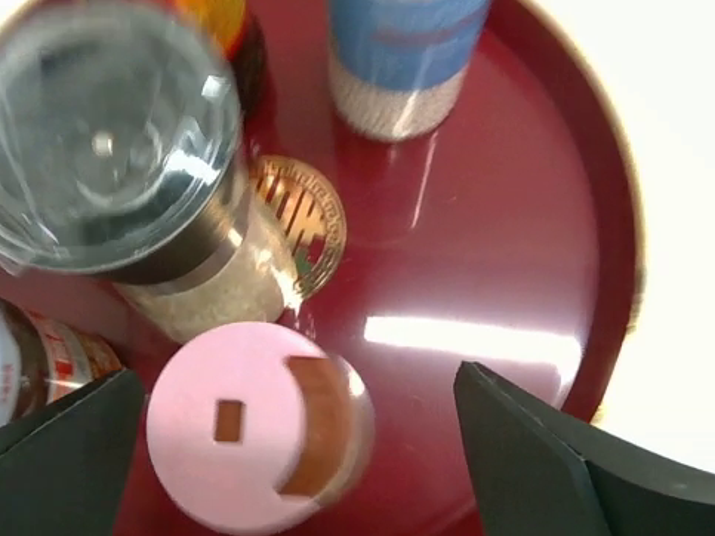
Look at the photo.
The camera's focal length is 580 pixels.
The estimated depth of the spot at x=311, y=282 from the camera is 9.7in.
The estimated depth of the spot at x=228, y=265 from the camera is 6.6in.
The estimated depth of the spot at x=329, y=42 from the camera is 9.1in.
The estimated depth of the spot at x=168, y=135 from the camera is 4.6in.
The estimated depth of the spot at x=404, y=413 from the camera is 9.1in.
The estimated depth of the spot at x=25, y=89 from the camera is 4.7in.
